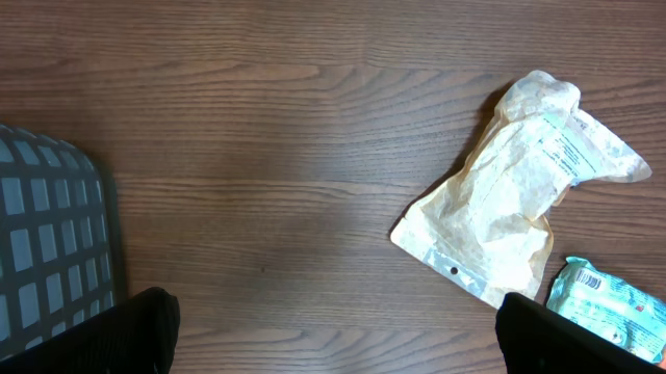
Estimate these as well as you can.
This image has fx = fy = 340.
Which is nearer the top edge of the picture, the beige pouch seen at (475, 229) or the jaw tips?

The beige pouch seen at (475, 229).

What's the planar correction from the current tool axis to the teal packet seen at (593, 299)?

Right: 27.0 centimeters, then down: 18.5 centimeters.

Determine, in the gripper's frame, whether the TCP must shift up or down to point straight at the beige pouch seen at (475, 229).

Down.

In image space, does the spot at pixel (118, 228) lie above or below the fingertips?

Above.

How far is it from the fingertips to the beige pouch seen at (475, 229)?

27.3 centimeters.

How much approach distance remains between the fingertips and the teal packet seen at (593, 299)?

19.1 centimeters.

